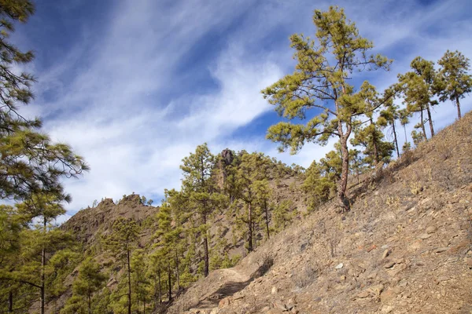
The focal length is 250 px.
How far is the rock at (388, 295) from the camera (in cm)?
464.8
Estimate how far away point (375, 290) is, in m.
4.969
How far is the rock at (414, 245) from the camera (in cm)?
585.2
